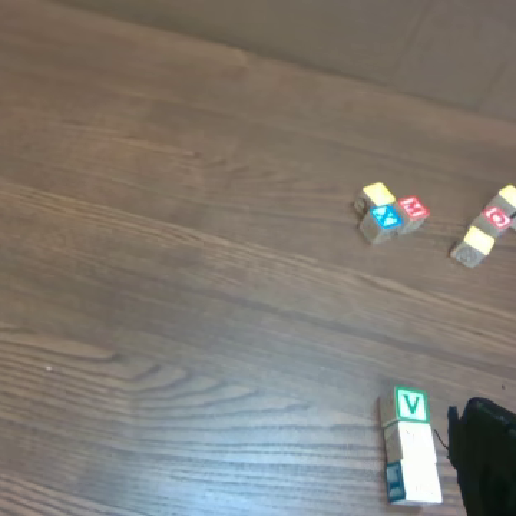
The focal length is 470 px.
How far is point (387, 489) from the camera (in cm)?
39.3
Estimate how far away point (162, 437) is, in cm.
39.2
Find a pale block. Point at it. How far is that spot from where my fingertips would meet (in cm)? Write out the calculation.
Where the fingertips would meet: pixel (201, 423), depth ≈ 9.5 cm
Pale block: pixel (412, 475), depth ≈ 37.3 cm
Ahead = object depth - fingertip depth = 37.3 - 9.5 = 27.8 cm
Right of the fingertips ≈ 16.7 cm
Down from the fingertips ≈ 14.1 cm
Straight-line distance = sqrt(ahead^2 + right^2 + down^2) = sqrt(27.8^2 + 16.7^2 + 14.1^2) = 35.4 cm
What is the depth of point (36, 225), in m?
0.492
